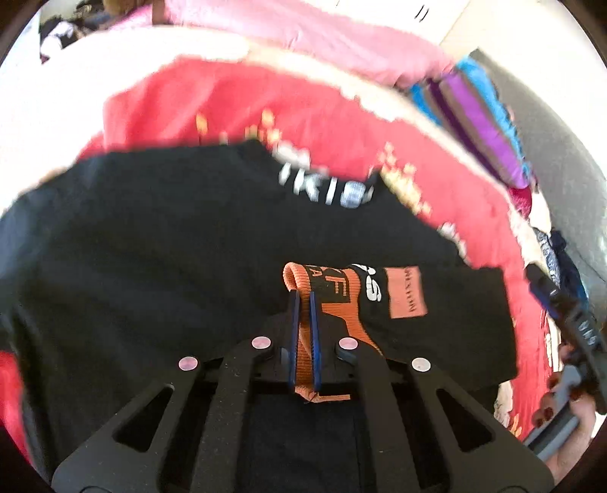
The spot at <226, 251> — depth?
Its depth is about 13.1 centimetres.
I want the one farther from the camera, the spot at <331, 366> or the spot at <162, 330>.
Farther: the spot at <162, 330>
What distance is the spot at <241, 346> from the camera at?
Somewhere near 7.2 centimetres.
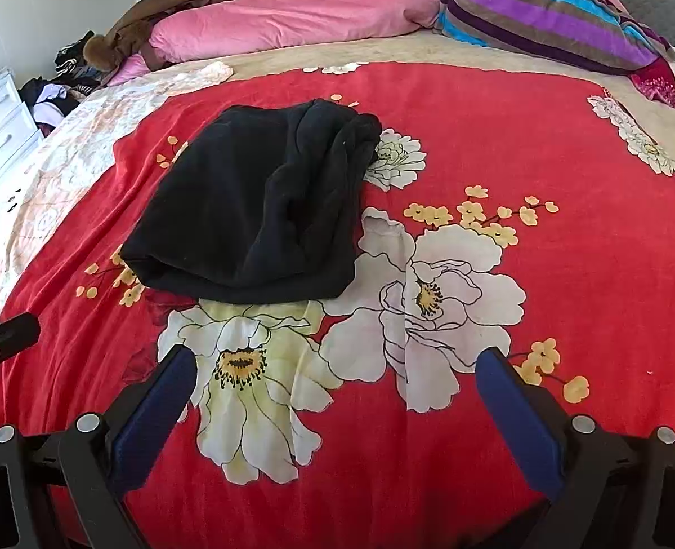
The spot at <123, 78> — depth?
Its depth is about 89.8 centimetres.
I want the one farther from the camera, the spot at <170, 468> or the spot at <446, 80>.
Farther: the spot at <446, 80>
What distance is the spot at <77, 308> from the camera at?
Somewhere near 26.9 centimetres.
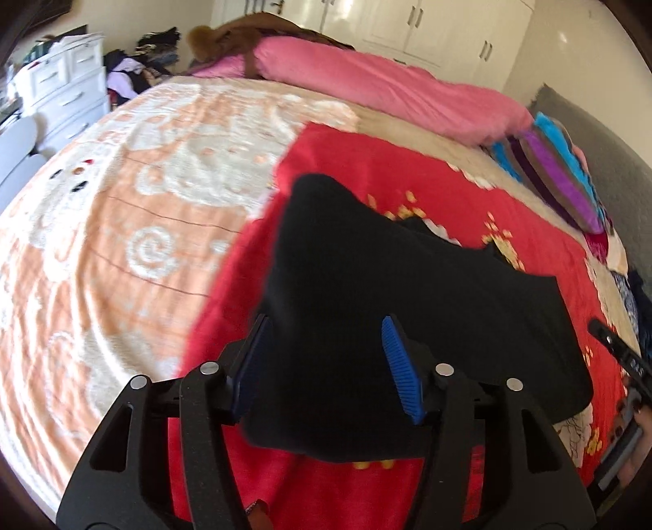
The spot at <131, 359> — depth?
Its depth is about 14.2 centimetres.
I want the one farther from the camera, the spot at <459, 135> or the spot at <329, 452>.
Farther: the spot at <459, 135>
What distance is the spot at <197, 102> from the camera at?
Somewhere near 44.9 centimetres.
